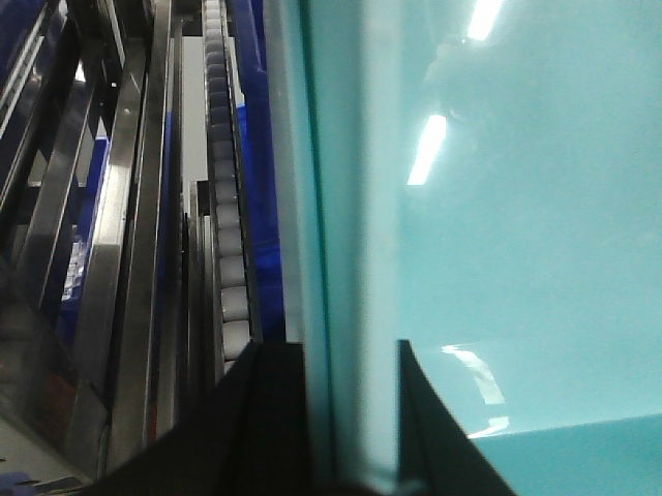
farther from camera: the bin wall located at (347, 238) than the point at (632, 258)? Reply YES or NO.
NO
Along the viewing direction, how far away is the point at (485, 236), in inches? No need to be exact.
Estimated at 8 in.
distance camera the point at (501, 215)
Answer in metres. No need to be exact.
The camera is 0.20 m from the point at (501, 215).
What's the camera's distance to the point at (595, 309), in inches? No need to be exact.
It's 8 in away.
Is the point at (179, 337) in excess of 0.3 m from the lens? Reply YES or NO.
YES
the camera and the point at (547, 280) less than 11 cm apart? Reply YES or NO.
NO
